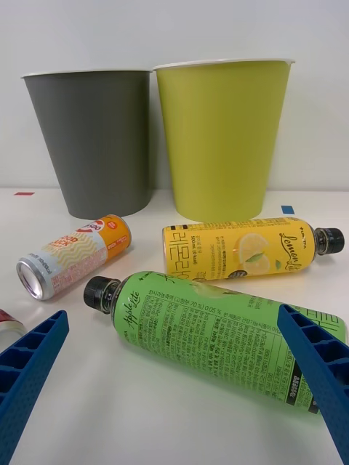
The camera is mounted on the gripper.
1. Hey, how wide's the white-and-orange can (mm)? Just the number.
53
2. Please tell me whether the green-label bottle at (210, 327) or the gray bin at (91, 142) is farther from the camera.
gray bin
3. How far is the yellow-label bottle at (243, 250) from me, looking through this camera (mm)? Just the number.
298
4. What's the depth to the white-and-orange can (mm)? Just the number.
313
